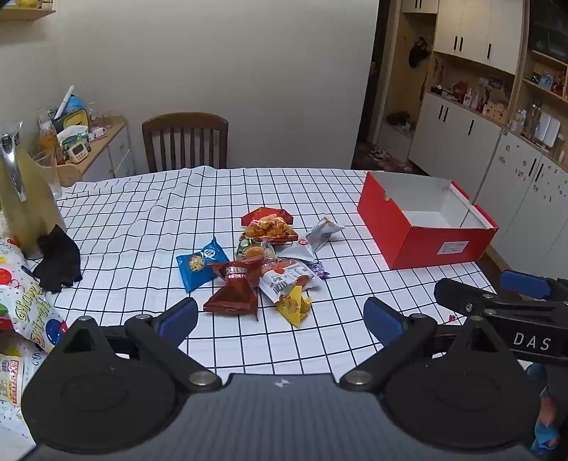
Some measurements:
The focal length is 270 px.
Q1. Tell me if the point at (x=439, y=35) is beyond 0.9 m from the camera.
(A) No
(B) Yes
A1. B

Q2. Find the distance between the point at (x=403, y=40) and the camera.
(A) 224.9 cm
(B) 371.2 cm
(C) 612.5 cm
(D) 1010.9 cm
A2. A

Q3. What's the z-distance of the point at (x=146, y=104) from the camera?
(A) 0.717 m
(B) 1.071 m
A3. B

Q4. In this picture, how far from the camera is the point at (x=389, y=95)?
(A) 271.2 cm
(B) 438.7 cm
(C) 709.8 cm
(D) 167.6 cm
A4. A

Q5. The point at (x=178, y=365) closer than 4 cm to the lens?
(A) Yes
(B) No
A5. B

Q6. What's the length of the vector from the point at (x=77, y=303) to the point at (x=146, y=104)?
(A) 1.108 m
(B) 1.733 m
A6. A

